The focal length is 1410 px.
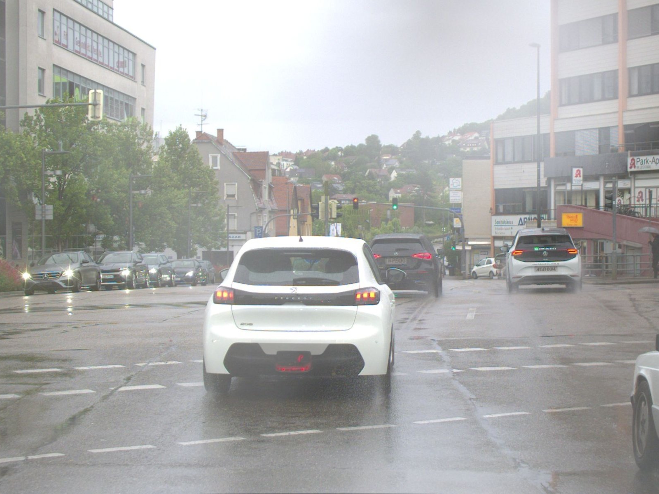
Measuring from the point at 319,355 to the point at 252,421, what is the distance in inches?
30.4

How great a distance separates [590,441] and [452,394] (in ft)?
8.72

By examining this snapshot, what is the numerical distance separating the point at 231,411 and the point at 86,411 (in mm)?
1233

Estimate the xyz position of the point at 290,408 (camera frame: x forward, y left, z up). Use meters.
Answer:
(11.86, 0.33, -1.35)

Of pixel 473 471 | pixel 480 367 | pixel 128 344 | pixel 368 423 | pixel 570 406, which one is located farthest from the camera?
pixel 128 344

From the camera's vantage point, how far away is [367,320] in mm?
11843

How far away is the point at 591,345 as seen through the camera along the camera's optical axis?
18621mm

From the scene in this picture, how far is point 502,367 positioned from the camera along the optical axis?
15.8 meters

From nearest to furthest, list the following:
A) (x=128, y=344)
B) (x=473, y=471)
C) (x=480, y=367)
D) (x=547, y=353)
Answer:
1. (x=473, y=471)
2. (x=480, y=367)
3. (x=547, y=353)
4. (x=128, y=344)

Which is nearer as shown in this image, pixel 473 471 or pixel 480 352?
pixel 473 471

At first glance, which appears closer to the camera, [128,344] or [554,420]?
[554,420]

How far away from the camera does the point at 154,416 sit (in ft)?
38.0

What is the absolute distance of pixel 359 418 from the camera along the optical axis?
459 inches

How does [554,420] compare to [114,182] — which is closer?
[554,420]

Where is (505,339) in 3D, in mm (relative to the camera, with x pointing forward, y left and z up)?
(19280, -2393, -1251)

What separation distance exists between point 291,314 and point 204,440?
7.04 ft

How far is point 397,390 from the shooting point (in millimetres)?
11852

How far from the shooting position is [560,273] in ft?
108

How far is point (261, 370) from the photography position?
11.7 m

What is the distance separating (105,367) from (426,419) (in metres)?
5.09

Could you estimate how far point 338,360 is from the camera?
11.7 meters

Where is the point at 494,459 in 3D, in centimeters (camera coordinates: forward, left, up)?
(953, -111, -142)

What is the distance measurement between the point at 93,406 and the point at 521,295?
2000 centimetres
